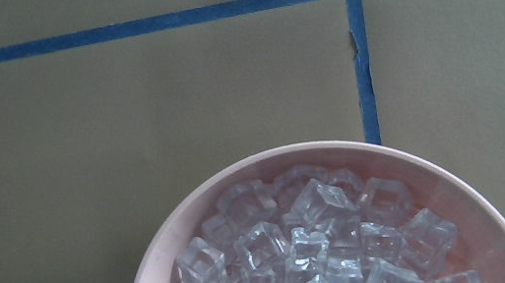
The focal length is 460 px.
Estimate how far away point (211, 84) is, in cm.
31.1
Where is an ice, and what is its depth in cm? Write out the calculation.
Pixel: (386, 199)
Endpoints: (360, 196), (411, 206)
Size in the image = √((411 − 360)² + (206 − 196)²) = 52 px
Real size ≈ 3.0 cm
Depth = focal length × real size / size in the image = 460 × 3.0 / 52 = 26.5 cm
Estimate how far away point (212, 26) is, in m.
0.308
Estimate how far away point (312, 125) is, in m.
0.306
